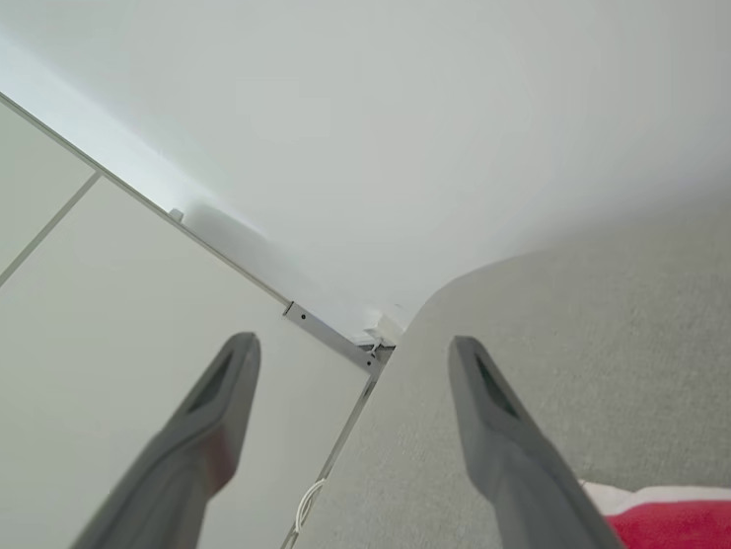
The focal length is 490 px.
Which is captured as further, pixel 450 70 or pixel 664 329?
pixel 450 70

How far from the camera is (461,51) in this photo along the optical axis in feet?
1.721

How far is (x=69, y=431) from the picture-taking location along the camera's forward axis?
67.6 centimetres

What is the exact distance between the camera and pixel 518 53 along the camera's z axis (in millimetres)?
493

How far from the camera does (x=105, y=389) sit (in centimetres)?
71.2

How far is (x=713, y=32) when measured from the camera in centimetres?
38.8

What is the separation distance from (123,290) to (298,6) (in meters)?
0.490

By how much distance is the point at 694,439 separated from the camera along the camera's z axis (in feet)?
0.832

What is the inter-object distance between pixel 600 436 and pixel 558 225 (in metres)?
0.395

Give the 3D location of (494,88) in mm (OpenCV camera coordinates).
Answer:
(142, -204, 538)

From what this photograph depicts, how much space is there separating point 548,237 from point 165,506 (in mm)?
662

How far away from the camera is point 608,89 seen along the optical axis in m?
0.472

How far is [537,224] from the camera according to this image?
26.05 inches

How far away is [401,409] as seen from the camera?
0.496m

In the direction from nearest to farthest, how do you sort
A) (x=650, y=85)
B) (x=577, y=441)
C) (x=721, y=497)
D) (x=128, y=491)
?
(x=128, y=491) → (x=721, y=497) → (x=577, y=441) → (x=650, y=85)

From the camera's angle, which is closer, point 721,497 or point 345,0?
point 721,497

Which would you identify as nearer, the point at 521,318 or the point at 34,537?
the point at 521,318

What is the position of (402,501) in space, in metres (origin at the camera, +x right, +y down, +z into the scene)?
(0.031, 0.188, 0.400)

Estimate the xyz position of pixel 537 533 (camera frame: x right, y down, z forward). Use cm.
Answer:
(2.4, 3.6, 6.7)

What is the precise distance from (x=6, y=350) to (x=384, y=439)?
1.789 feet

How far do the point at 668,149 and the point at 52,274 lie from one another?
2.640 ft

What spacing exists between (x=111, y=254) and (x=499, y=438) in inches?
31.44

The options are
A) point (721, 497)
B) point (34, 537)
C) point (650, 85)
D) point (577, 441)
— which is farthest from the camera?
point (34, 537)
